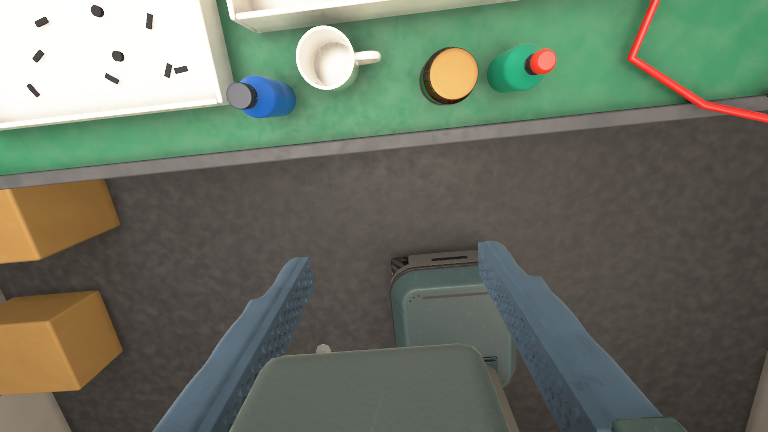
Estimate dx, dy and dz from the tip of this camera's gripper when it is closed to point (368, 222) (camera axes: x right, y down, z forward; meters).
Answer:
(-0.070, 0.003, 1.258)

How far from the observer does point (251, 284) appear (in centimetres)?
152.9

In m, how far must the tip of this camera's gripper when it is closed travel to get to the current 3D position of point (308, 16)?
0.448

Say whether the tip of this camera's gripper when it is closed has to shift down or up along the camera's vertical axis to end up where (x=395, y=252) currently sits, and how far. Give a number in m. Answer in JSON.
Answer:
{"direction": "down", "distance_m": 0.133}

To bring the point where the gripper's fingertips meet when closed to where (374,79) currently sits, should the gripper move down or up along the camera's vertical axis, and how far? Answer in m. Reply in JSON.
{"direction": "up", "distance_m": 0.247}

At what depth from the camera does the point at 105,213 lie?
1378 millimetres

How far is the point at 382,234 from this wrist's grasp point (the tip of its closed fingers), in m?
1.274

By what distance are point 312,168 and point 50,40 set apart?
0.859 m

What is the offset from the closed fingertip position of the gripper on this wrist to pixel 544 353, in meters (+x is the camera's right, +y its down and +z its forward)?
(0.038, 0.013, -0.076)

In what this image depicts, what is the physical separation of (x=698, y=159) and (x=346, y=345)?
1646 mm

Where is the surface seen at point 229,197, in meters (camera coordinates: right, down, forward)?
(-0.638, -0.076, 1.408)

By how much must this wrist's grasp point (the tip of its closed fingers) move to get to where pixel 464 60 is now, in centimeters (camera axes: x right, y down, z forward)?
(10.0, -22.7, 27.7)

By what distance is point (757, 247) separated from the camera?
1413 mm

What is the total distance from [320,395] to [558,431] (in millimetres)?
2204

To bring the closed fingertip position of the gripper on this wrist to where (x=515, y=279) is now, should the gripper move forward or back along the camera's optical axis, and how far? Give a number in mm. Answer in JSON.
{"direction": "back", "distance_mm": 43}

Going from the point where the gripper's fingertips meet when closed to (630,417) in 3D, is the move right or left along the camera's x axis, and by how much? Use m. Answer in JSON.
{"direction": "right", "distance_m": 0.044}

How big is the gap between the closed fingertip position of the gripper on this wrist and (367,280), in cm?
136.8

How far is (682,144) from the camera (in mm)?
1296

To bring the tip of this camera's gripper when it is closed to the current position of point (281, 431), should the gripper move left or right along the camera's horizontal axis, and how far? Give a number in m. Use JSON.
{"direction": "left", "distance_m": 0.016}

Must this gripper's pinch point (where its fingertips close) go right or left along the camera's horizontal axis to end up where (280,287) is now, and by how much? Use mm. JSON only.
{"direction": "left", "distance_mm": 47}
